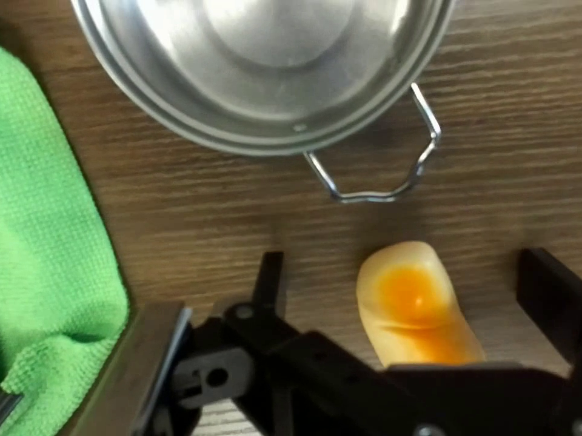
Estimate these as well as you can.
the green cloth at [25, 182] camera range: 16 cm
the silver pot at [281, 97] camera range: 15 cm
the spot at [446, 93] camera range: 15 cm
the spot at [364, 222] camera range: 16 cm
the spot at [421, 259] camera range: 15 cm
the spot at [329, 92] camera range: 15 cm
